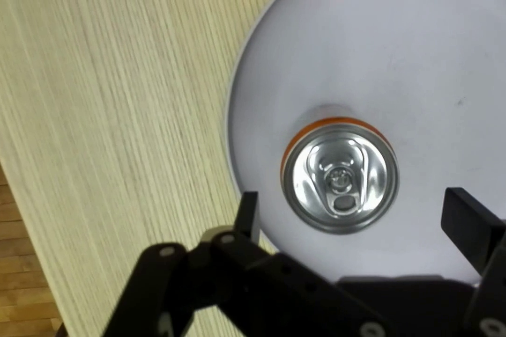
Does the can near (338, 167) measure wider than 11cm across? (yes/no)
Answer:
No
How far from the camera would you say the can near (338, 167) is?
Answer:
Somewhere near 16cm.
